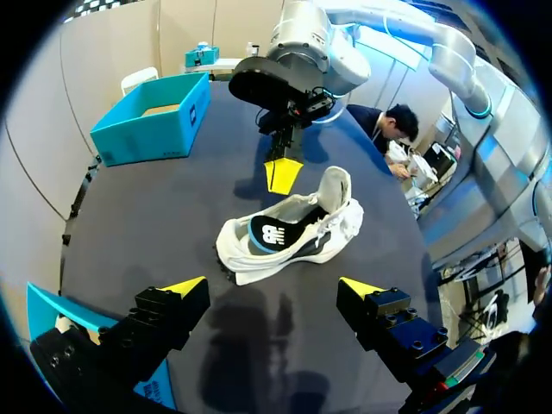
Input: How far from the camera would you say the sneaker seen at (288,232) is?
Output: 27.8 centimeters
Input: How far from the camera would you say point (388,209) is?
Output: 43.0 centimeters
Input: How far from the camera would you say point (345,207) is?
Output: 20.7 centimeters
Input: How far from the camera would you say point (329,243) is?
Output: 29.8 centimeters
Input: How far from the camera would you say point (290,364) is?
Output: 21.8 centimeters
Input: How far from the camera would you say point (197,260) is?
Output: 29.4 centimeters
